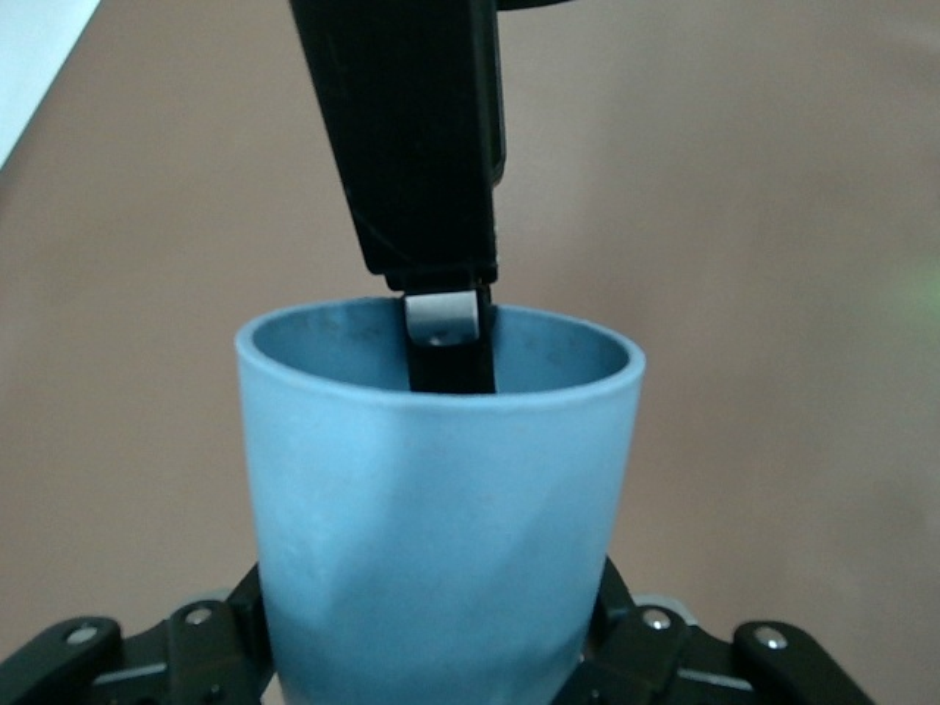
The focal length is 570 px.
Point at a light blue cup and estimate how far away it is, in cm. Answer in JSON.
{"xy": [435, 528], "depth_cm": 8.6}
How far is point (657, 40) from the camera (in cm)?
60.3
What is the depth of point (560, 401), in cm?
8.3
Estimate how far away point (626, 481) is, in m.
0.529
